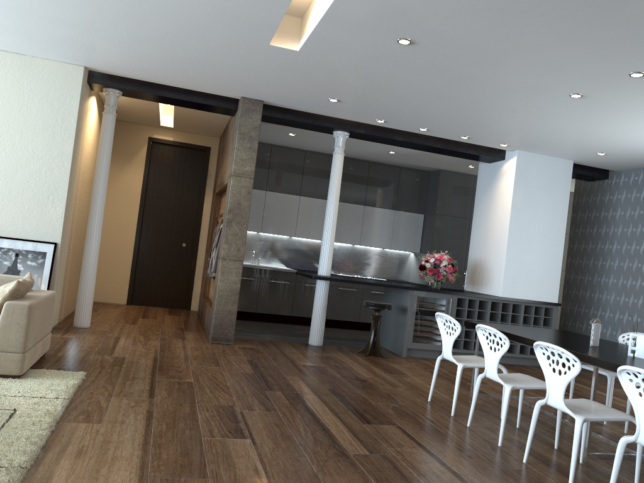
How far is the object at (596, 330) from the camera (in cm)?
466.7
